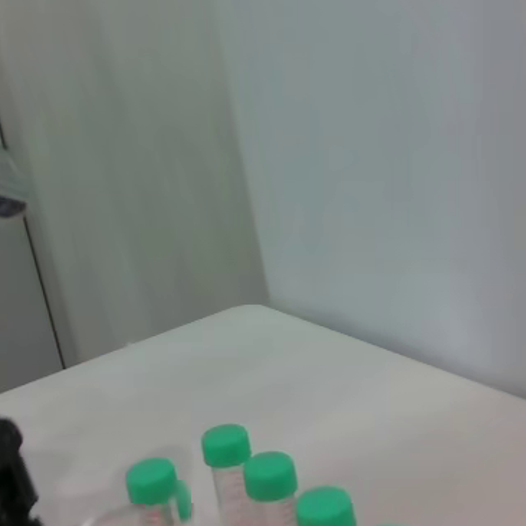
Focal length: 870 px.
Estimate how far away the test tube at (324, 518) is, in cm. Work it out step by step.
True size ≈ 2.3 cm
Edge pixels: (296, 518), (354, 518)
Size in the image = 354 - 296 = 58 px
Depth = focal length × true size / size in the image = 870 × 2.3 / 58 = 34.5 cm
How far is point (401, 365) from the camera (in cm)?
71.4
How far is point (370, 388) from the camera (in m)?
0.68
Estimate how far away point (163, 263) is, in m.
1.51
